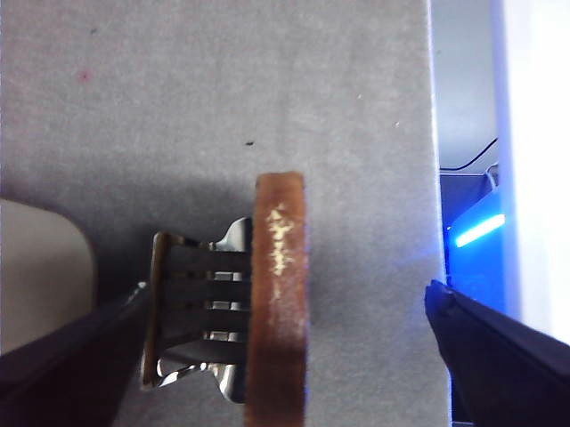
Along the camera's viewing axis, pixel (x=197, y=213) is 27.6 centimetres out.
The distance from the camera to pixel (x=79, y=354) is 7.2 centimetres.
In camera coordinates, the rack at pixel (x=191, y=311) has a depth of 26.3 centimetres.
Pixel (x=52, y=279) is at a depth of 21.0 centimetres.
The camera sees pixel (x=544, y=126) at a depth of 27.0 centimetres.
